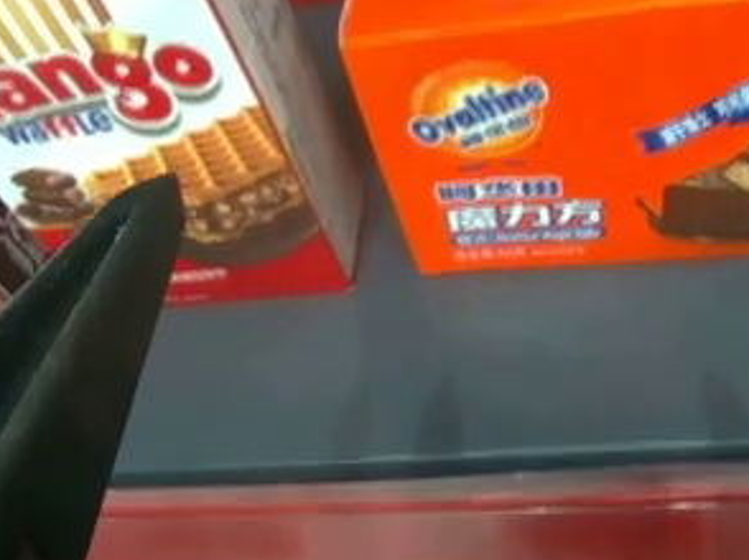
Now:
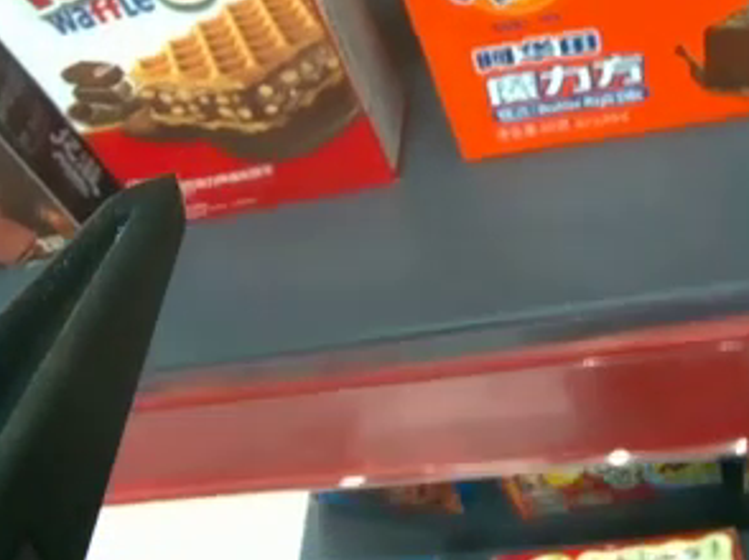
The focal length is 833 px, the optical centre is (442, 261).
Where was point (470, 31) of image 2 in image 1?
[433, 169]
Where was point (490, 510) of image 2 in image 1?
hidden
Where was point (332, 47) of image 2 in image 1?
[293, 174]
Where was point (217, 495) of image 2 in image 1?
out of view
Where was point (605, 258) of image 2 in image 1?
[552, 401]
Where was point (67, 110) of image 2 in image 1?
[16, 209]
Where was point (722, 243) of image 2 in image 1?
[665, 397]
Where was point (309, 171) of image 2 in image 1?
[263, 276]
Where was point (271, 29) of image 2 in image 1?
[232, 157]
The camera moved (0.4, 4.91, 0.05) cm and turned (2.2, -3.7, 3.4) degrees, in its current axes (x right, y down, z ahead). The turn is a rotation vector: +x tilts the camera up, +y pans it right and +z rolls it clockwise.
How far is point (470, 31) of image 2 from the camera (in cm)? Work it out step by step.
Match in image 1: (433, 169)
Lens distortion: small
With the camera's turn undone = (433, 169) rotated by (-2.2, 3.7, -3.4) degrees = (482, 200)
Shift in y = 200 - 31 = 169 px
Pixels from centre = 200 - 261 = -61 px
Depth = (focal length * move down - pixels from centre * move ahead) / shift = (833 * 4.91 - (-61) * 0.05) / 169 = (4090.03 - (-3.05)) / 169 = 4093.08 / 169 = 24.2 cm
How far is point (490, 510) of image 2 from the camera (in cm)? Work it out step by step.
Match in image 1: hidden, so can't triangulate
Depth ≈ 63.8 cm
